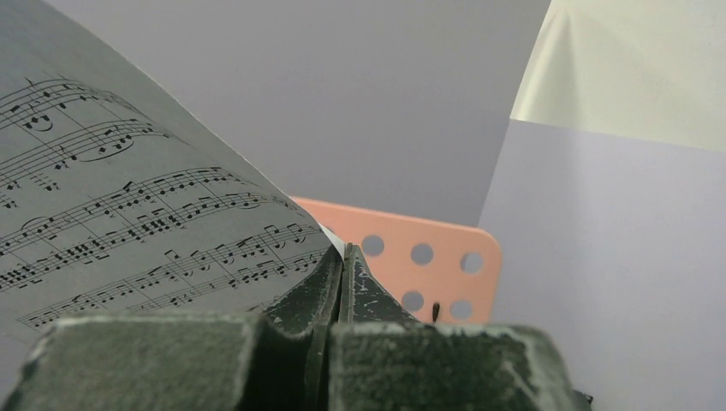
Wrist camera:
Prompt: I'd like to know how much farther the point at (x=556, y=289) is than the point at (x=390, y=335) from where the camera is. Give it in cm. Number only.
Response: 82.3

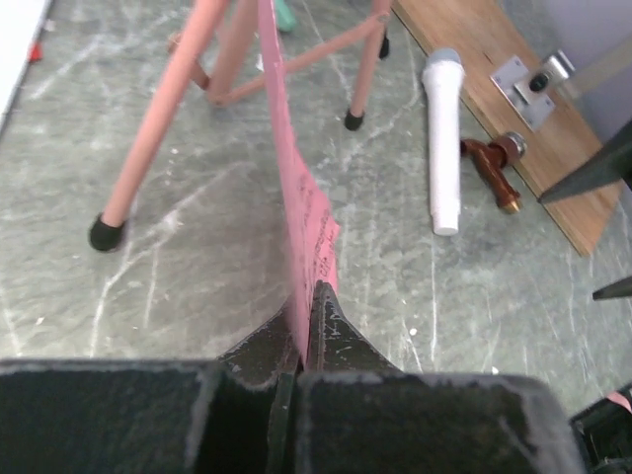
Prompt: I'd like to know how much farther the point at (x=312, y=101) is than the point at (x=133, y=64) from where the camera is. Give it in cm. Number only.
Response: 7.5

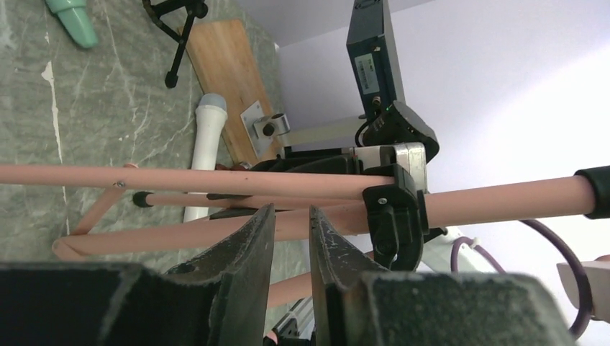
Prompt: I'd like to know how much farther the point at (x=519, y=169) is than the point at (x=393, y=129) from where the camera is. Give it in cm. Number only.
Response: 40.9

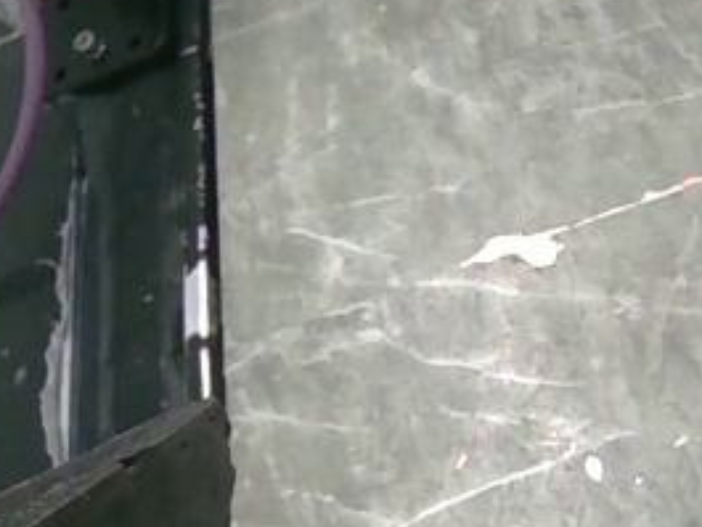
Prompt: I'd like to know how much farther the point at (x=207, y=139) is than the point at (x=602, y=263) from where the camera is. Give it in cm. Number only.
Response: 12.2

